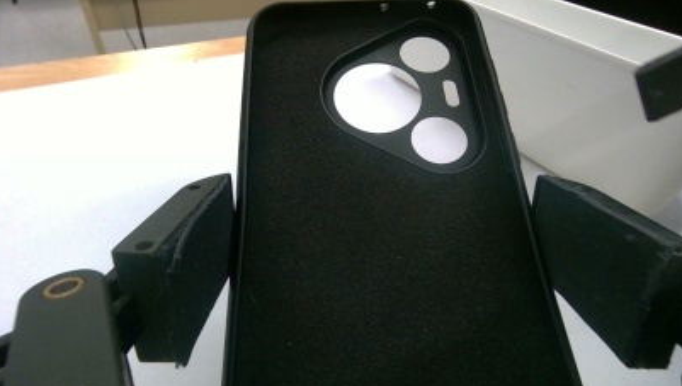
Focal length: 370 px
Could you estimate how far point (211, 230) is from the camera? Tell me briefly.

Approximately 0.078 m.

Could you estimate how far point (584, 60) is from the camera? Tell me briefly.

Approximately 0.231 m.

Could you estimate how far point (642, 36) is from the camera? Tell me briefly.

Approximately 0.273 m.

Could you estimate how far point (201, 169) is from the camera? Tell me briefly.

Approximately 0.253 m.

